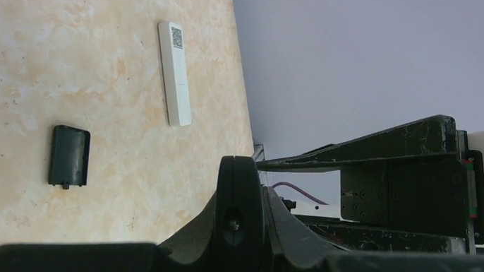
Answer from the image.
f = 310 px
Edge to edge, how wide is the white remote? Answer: 1.4 inches
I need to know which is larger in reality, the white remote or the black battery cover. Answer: Going with the white remote.
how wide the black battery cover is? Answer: That'd be about 1.4 inches.
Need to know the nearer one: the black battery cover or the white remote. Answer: The black battery cover, by the look of it.
